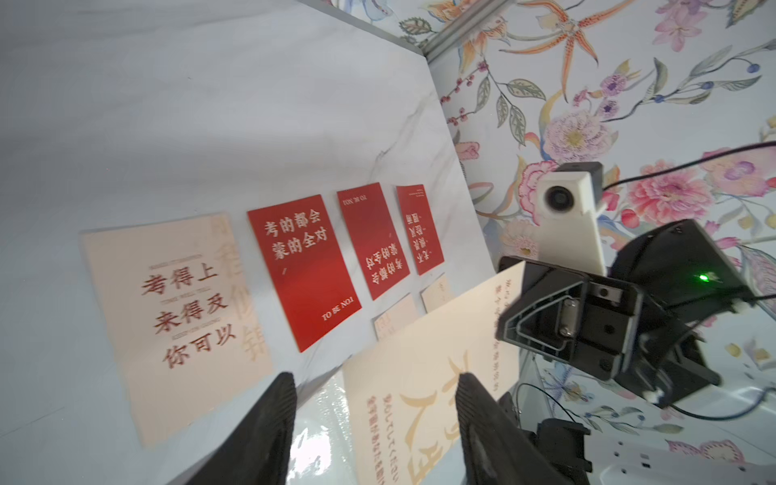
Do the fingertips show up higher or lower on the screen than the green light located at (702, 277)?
lower
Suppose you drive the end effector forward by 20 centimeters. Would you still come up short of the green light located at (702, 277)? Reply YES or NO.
NO
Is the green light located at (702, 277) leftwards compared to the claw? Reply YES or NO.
NO
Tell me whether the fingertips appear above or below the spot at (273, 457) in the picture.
above
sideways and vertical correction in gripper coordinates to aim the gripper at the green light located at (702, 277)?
right: 24.5 centimeters and down: 3.3 centimeters
